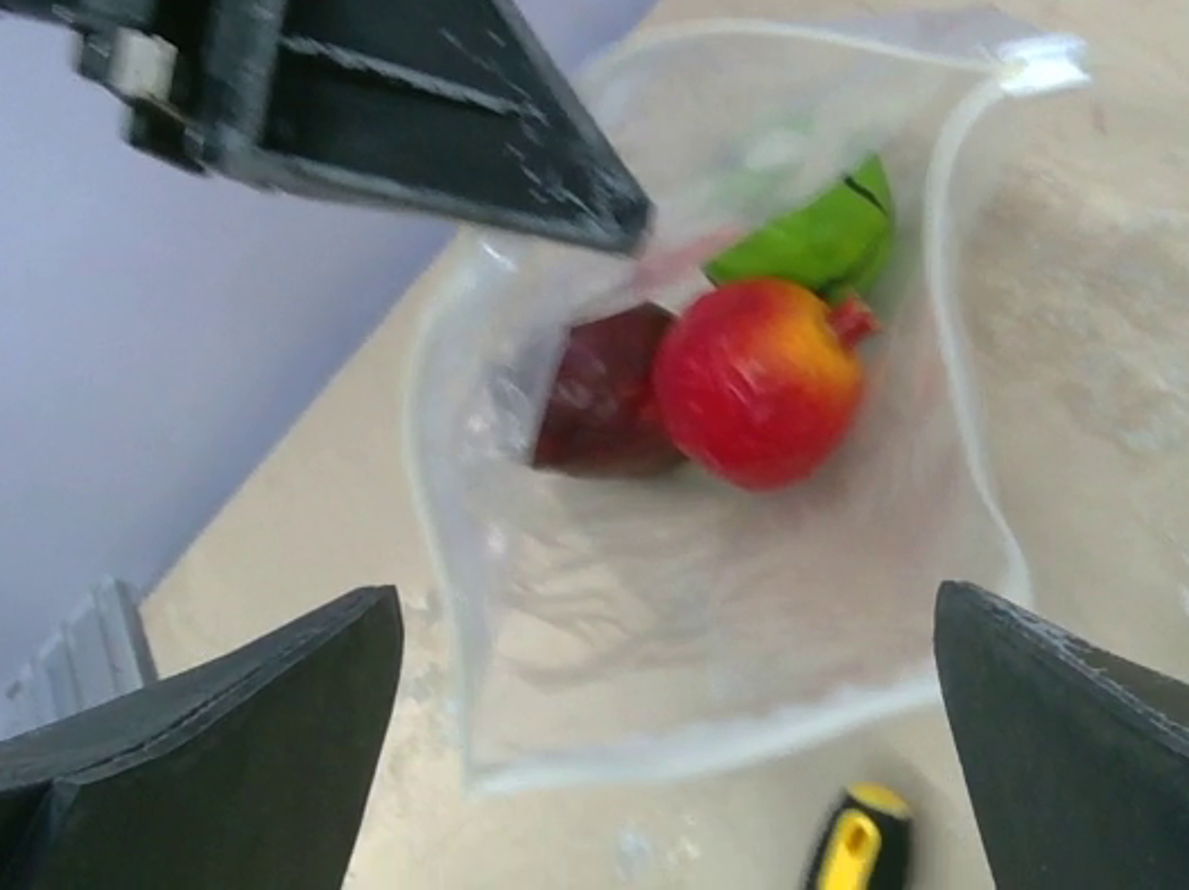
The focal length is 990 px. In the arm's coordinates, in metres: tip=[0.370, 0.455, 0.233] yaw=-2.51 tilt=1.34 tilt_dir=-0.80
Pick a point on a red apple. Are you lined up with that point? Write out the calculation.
Red apple: at (758, 382)
Going straight down, the gripper lands at: (1016, 794)
Error right in the image ≈ -0.043 m
Error up in the image ≈ 0.123 m
Image right, in the arm's axes = (cos(yaw), sin(yaw)) = (cos(-2.51), sin(-2.51)) = (-0.807, -0.590)
Image up, in the arm's axes = (-sin(yaw), cos(yaw)) = (0.590, -0.807)
Move = error right * image right + error up * image up = -0.043 * (-0.807, -0.590) + 0.123 * (0.590, -0.807) = (0.107, -0.074) m
New position = tip + move = (0.370, 0.455) + (0.107, -0.074) = (0.477, 0.381) m
Length of the move = sqrt(0.107^2 + (-0.074)^2) = 0.130 m
Lined up (within 0.02 m)? 0.130 >= 0.02, so no
